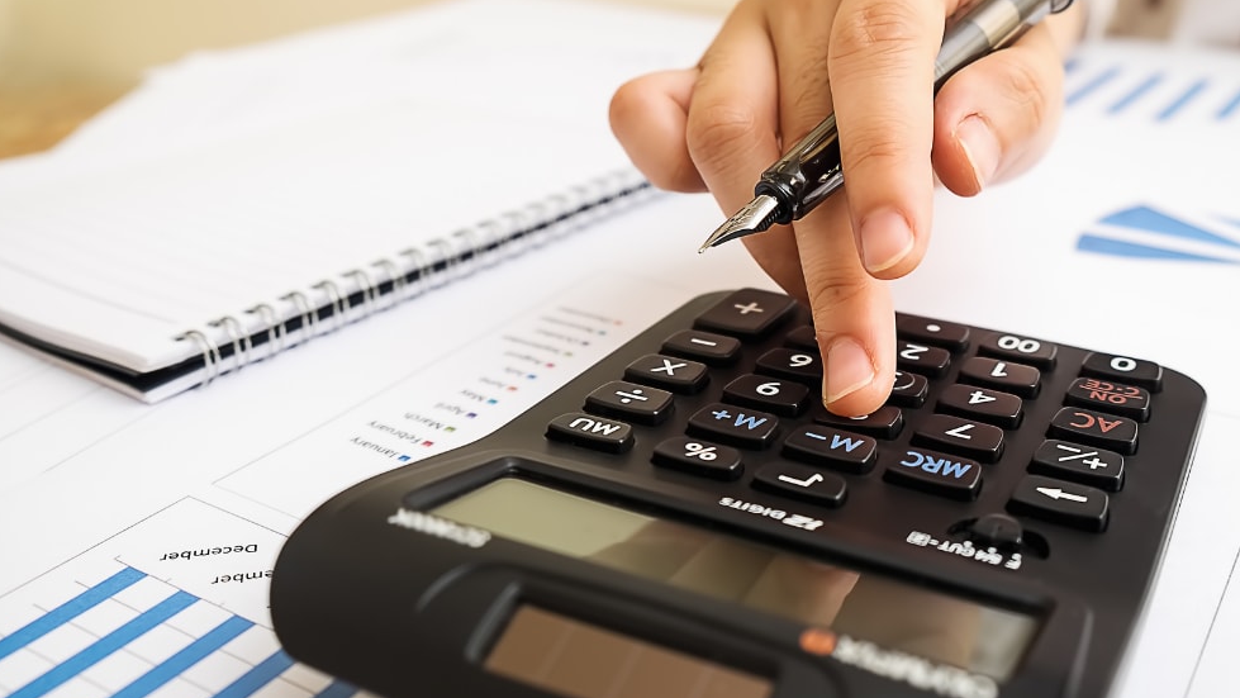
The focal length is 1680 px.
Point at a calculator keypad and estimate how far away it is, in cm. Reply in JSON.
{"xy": [903, 441], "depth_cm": 24.7}
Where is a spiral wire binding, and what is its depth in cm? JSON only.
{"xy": [409, 274], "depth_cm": 32.3}
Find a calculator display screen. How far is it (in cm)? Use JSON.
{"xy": [750, 574], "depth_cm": 21.7}
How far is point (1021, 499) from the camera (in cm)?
22.8
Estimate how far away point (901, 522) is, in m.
0.227
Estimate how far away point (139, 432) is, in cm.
27.6
